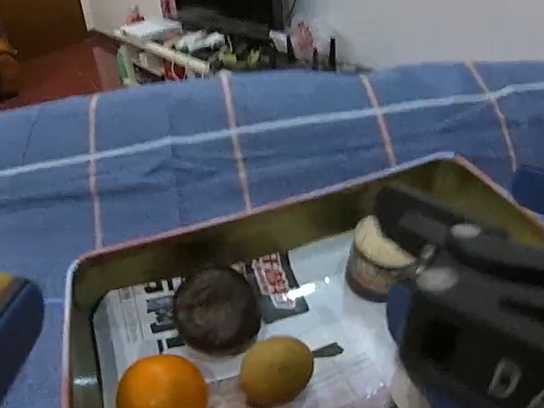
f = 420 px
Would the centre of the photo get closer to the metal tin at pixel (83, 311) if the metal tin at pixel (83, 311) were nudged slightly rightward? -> yes
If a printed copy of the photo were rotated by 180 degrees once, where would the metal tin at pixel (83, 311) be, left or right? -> right
